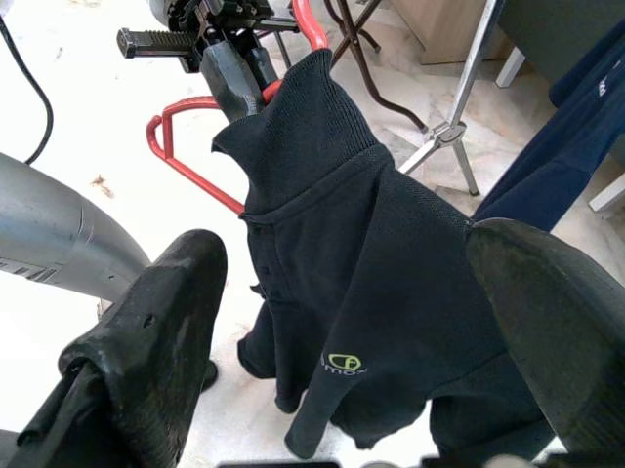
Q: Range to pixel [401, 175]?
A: Roughly 164mm.
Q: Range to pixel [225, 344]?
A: Roughly 855mm.
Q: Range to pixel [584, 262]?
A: Roughly 75mm.
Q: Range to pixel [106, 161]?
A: Roughly 1031mm.
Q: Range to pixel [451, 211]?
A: Roughly 162mm.
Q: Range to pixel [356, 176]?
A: Roughly 171mm.
